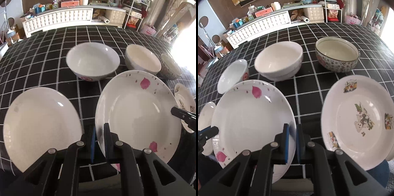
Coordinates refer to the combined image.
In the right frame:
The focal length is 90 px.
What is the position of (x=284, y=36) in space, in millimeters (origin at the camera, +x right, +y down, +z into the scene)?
(-46, -265, 329)

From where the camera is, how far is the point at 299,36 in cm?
30.6

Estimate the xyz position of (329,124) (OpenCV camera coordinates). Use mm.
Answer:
(55, 42, 137)

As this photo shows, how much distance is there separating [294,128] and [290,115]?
20 millimetres

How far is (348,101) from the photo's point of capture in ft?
0.520

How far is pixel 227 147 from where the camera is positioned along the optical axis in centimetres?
13.2

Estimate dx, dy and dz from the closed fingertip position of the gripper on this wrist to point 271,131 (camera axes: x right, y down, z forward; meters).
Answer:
(-0.035, 0.011, 0.011)

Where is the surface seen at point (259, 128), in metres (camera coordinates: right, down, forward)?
(-0.063, 0.052, 0.145)

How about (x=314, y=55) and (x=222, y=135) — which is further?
(x=314, y=55)

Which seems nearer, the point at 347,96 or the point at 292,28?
the point at 347,96

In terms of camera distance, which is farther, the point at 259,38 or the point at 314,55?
the point at 259,38

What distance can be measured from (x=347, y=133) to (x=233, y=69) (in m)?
0.333

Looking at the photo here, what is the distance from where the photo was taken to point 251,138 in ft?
0.465

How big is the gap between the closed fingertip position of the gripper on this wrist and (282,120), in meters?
0.018

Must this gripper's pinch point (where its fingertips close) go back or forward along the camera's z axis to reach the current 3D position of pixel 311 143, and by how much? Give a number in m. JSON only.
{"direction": "back", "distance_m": 0.050}

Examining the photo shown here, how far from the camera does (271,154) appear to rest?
0.061 meters

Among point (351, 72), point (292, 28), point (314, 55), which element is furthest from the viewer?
point (292, 28)

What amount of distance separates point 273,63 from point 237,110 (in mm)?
145

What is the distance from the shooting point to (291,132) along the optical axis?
11.4 cm

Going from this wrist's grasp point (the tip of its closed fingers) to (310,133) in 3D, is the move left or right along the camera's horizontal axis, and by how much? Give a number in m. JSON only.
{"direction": "right", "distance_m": 0.031}

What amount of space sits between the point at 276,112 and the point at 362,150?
0.559ft

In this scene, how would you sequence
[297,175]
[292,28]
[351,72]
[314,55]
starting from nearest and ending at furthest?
1. [297,175]
2. [351,72]
3. [314,55]
4. [292,28]

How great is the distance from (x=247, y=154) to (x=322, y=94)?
169 millimetres

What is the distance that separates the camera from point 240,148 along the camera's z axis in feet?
0.445

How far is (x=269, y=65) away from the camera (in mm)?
220

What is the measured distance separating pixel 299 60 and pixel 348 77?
0.100 metres

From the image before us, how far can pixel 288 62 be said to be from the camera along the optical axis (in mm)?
216
